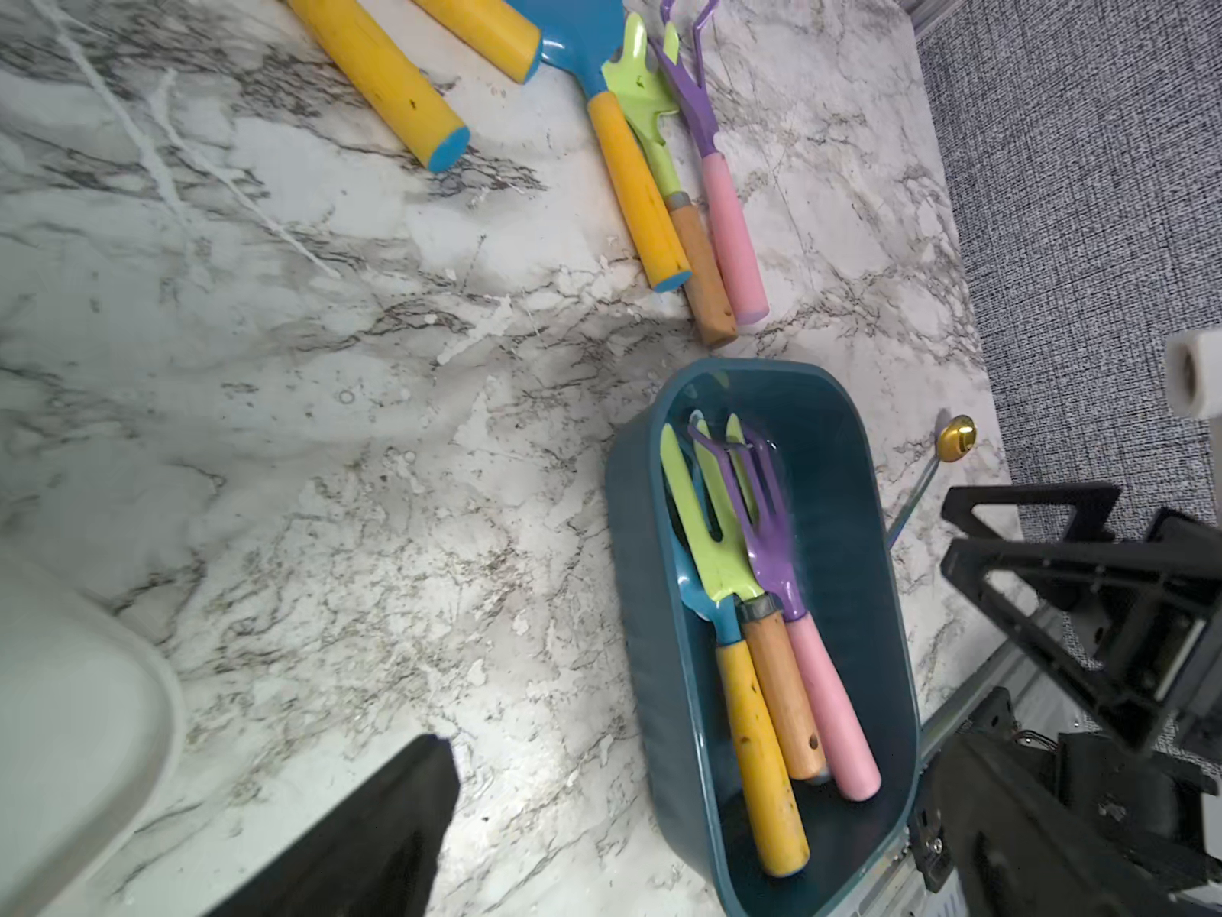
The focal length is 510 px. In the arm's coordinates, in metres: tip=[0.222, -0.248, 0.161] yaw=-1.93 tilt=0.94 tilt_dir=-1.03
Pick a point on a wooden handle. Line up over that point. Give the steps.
Wooden handle: pixel (776, 823)
Going straight down, the gripper lands at: (449, 666)
Error right in the picture ≈ 0.138 m
Error up in the picture ≈ -0.073 m
Picture right, in the arm's axes = (cos(yaw), sin(yaw)) = (cos(-1.93), sin(-1.93)) = (-0.352, -0.936)
Picture up, in the arm's axes = (-sin(yaw), cos(yaw)) = (0.936, -0.352)
Move = error right × picture right + error up × picture up = 0.138 × (-0.352, -0.936) + (-0.073) × (0.936, -0.352) = (-0.117, -0.103) m
New position = tip + move = (0.222, -0.248) + (-0.117, -0.103) = (0.105, -0.351) m
Distance to move = √((-0.117)² + (-0.103)²) = 0.156 m
Lined up to begin with (within 0.02 m)? 0.156 ≥ 0.02, so no
